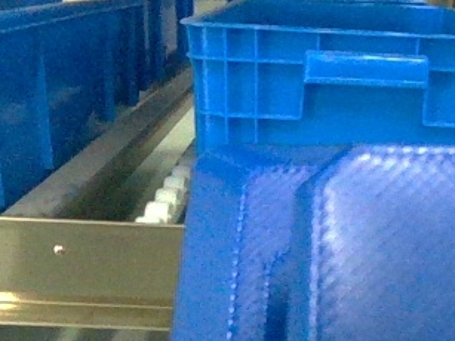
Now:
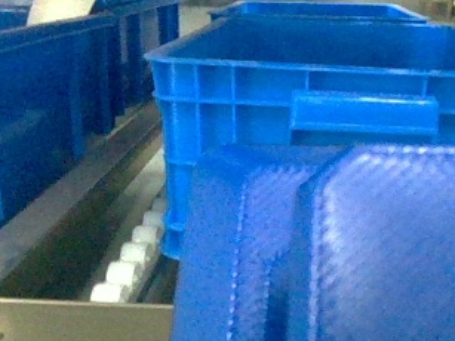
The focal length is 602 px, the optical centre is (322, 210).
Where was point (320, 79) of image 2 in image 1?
[329, 40]
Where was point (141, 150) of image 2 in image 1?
[168, 117]
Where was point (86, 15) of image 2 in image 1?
out of view
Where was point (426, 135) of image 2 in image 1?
[418, 89]
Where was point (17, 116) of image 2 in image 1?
[63, 79]
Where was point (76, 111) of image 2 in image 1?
[109, 81]
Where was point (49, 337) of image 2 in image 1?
[102, 254]
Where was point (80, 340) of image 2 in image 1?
[128, 257]
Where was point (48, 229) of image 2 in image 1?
[93, 173]
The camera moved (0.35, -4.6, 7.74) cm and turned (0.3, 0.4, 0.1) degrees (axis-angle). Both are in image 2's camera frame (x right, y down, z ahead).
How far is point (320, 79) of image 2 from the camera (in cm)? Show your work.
Same point in image 1: (329, 40)
Lens distortion: small
With the camera's turn undone = (329, 40) rotated by (-0.3, -0.4, -0.1) degrees = (324, 43)
Parallax in y = 43 − 79 = -36 px
Pixels from centre = 43 − 210 = -167 px
Depth = (focal length × move down − pixels from centre × move ahead) / parallax = (602 × (-4.6) − (-167) × 7.74) / (-36) = (-2769.2 − (-1292.58)) / (-36) = -1476.62 / (-36) = 41.0 cm
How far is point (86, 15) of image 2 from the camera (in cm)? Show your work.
Same point in image 1: out of view, so can't triangulate
Depth by eye ≈ 70.7 cm
